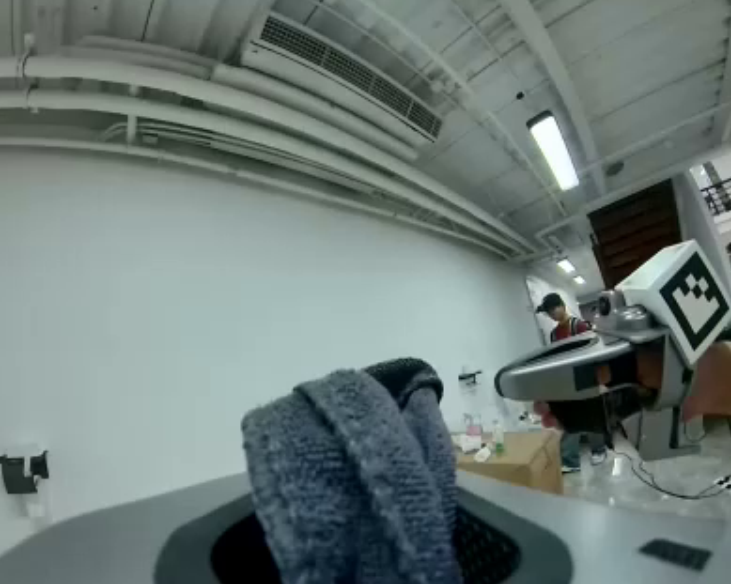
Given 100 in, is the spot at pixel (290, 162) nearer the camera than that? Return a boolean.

true

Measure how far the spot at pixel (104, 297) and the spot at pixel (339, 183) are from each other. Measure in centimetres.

162.3 cm

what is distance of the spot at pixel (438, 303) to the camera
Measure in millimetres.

2523 mm

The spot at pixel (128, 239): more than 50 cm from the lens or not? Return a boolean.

true

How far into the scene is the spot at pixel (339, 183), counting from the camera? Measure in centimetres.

203.1 cm

